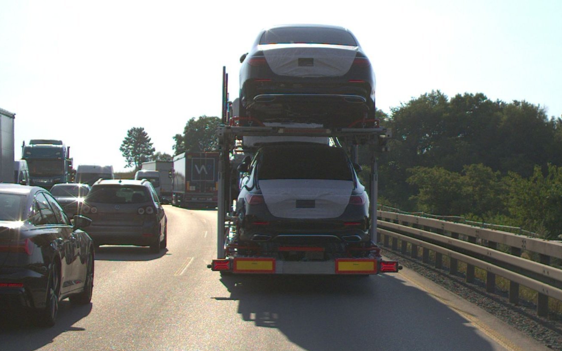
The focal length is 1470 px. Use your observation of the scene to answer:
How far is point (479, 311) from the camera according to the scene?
17621 millimetres

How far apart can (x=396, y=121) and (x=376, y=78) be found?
76 cm

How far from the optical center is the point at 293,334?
14.7 metres

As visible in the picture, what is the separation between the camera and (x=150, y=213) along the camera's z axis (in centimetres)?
3034

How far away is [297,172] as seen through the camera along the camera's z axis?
21.0 metres

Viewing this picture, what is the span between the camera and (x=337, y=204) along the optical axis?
1923 centimetres

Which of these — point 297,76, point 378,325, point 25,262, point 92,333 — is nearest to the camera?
point 25,262

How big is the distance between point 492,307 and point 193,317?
4.10 meters

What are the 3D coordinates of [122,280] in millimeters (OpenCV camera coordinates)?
(-2386, 1568, 22142)

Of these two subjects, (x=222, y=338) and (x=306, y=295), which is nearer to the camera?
(x=222, y=338)

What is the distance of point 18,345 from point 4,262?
760 millimetres

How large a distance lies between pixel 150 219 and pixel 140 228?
286 millimetres

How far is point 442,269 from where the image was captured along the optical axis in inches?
1039

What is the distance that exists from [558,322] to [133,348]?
5420mm

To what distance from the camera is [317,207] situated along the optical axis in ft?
63.3

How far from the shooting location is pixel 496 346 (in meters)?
13.8

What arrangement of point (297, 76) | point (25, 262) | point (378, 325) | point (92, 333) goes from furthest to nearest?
point (297, 76) > point (378, 325) > point (92, 333) > point (25, 262)

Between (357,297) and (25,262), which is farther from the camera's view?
(357,297)

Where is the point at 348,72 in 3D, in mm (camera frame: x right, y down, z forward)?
(880, -1348, 19271)

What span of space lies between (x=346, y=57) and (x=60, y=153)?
62.0m

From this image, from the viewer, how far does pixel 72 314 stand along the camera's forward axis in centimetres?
1644

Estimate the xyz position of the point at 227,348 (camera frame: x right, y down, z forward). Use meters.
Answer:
(-0.49, 1.56, 13.30)

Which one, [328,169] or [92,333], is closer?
[92,333]
